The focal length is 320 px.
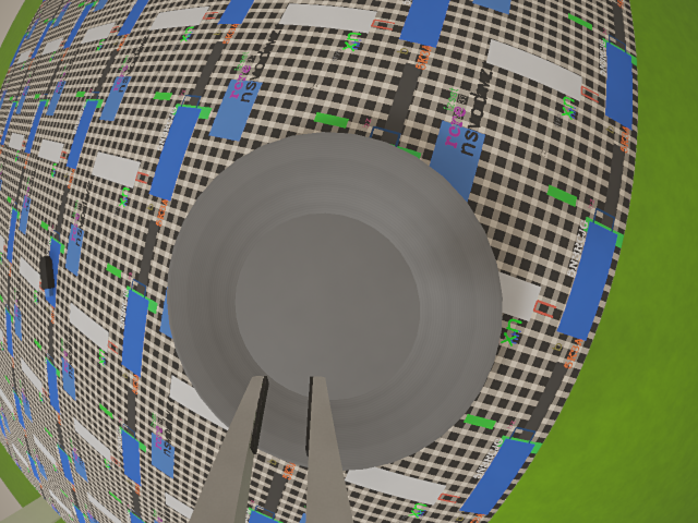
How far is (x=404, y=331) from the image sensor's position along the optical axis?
0.631ft

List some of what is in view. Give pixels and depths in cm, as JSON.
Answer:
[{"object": "plug", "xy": [47, 275], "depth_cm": 24.9}, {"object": "plate", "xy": [336, 295], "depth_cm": 19.9}]

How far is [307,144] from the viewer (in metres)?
0.180

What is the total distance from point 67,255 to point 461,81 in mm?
400

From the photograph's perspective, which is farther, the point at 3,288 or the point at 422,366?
the point at 3,288

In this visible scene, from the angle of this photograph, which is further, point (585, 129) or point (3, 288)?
point (3, 288)

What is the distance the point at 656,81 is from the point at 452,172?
1234 mm

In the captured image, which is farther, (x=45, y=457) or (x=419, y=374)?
(x=45, y=457)

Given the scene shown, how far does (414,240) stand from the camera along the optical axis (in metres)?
0.185

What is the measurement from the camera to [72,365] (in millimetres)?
259

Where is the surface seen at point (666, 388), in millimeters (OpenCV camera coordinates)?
(1094, 437, 657)

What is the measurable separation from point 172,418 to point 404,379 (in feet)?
0.675

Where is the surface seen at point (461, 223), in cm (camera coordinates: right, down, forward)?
(6.2, -2.1, 16.8)

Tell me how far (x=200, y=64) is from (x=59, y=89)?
0.266 metres

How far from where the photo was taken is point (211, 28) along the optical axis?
214mm

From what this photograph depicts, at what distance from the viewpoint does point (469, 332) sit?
173mm

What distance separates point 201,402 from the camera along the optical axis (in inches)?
8.87

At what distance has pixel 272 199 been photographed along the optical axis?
0.198 m
